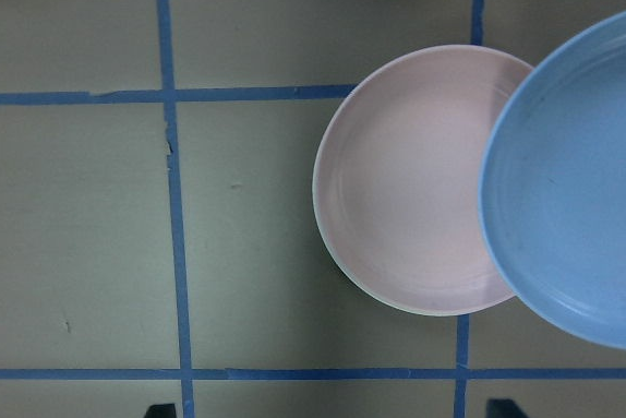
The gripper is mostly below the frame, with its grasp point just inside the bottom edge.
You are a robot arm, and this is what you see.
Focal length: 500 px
Q: Moving forward 47 centimeters along where it's aimed, does the hand stay short of the pink plate seen at column 407, row 186? (Y/N)
A: N
Q: Moving forward 35 centimeters along where it's aimed, does the hand stay short of the blue plate seen at column 576, row 186? (Y/N)
A: N
Q: Looking at the image, how far left or right of the fingertips is the blue plate seen at column 576, row 186? I need it in centimetres. Roughly is fine.
A: 19 centimeters to the right
Q: Which way is the pink plate seen at column 407, row 186 from the gripper, left or right?
A: Right
Q: in gripper-cam coordinates, is the blue plate seen at column 576, row 186 an up move or a down move?
A: Up
Q: Which one, up or down in the camera frame, makes the tool point straight at the pink plate seen at column 407, row 186?
A: Up
